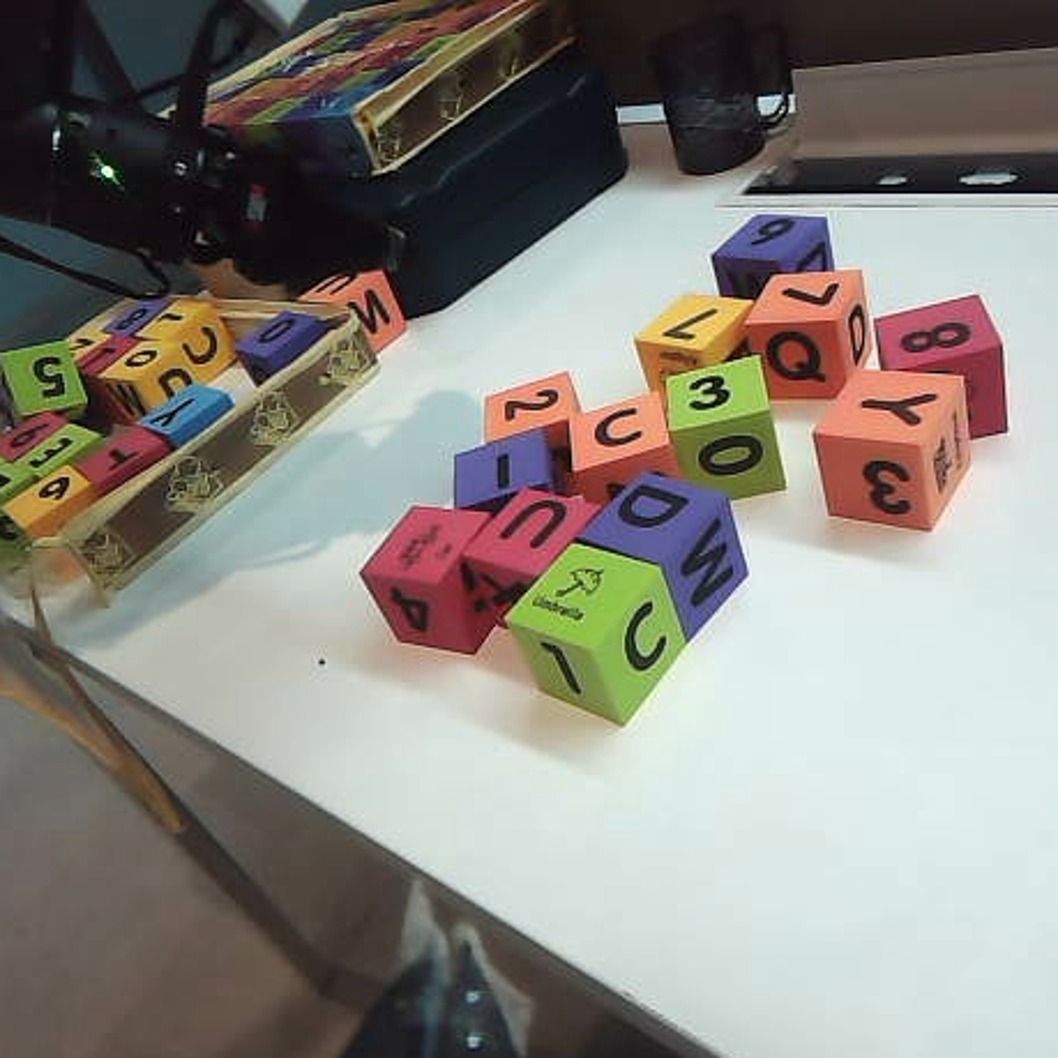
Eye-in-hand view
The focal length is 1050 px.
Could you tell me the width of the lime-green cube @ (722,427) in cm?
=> 4.9
